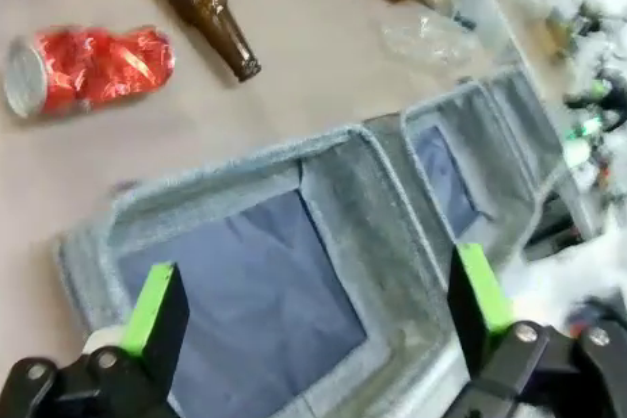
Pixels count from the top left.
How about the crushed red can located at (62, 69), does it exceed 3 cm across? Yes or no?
Yes.
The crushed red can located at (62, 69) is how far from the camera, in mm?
308 mm.
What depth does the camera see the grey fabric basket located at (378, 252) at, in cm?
44.6 cm.
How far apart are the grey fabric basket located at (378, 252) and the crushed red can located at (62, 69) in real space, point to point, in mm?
321 mm.
